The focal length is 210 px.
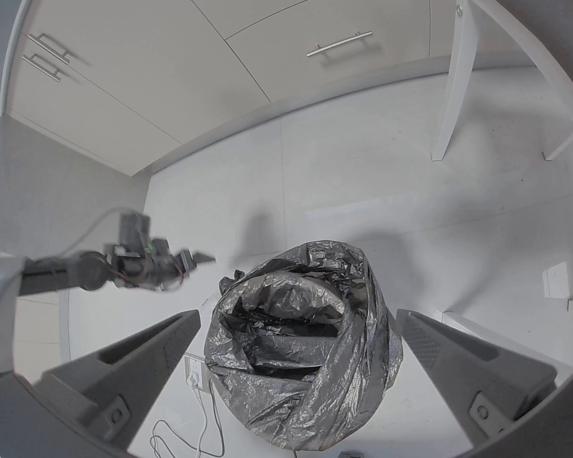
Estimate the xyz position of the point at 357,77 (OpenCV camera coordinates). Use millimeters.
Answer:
(202, -432, 481)

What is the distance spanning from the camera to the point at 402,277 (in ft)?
1.309

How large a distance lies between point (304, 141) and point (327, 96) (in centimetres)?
17.4

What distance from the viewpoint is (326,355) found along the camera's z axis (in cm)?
20.5

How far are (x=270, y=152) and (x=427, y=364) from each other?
0.651m

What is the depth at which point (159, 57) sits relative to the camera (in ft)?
1.135

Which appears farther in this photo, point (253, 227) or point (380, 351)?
point (253, 227)

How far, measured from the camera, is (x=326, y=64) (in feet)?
1.342

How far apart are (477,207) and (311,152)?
1.477 ft

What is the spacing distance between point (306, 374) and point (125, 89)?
2.471 feet

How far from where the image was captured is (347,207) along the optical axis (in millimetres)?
487

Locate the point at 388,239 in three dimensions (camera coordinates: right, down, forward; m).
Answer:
(0.227, 0.026, 0.429)

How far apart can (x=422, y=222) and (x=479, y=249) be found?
0.142m

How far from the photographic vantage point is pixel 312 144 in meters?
0.570

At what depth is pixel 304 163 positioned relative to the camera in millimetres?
567

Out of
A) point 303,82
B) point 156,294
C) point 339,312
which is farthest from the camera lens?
point 156,294

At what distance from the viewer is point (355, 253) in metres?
0.250

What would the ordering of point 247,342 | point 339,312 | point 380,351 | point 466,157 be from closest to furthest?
point 380,351, point 339,312, point 247,342, point 466,157

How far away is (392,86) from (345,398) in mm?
733

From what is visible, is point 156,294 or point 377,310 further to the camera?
point 156,294

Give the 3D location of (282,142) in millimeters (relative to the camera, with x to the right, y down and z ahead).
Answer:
(-14, -274, 621)

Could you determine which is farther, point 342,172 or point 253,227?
point 253,227

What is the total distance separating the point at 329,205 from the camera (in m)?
0.508
